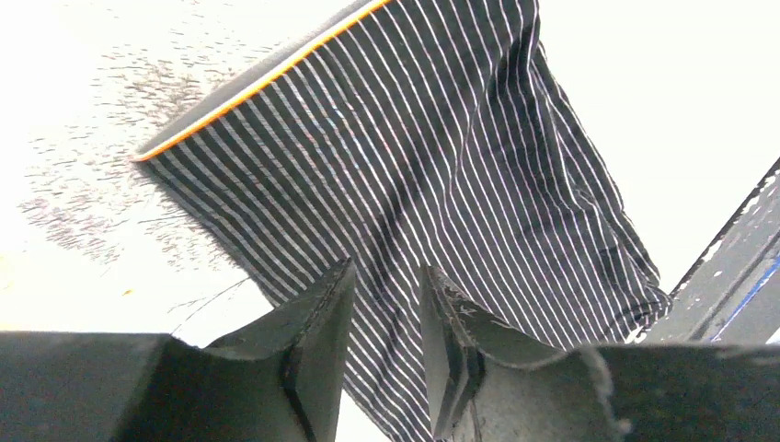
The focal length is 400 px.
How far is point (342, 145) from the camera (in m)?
0.16
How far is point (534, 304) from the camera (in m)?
0.22
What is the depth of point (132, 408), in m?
0.03
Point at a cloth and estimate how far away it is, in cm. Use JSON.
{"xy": [399, 156], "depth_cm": 17.0}
